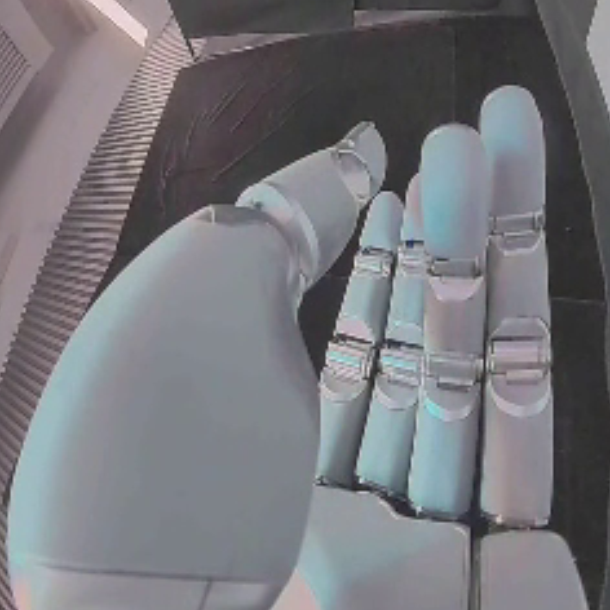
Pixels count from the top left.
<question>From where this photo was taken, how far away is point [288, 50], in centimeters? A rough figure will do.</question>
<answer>111 cm</answer>
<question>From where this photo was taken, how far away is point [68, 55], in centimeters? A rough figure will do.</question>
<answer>161 cm</answer>
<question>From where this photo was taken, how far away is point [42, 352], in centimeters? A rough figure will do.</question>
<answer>99 cm</answer>
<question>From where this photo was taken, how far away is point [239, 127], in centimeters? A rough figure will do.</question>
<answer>104 cm</answer>
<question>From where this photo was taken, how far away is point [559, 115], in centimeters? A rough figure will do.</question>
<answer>73 cm</answer>
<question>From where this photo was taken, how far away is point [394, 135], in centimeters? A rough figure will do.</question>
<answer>85 cm</answer>
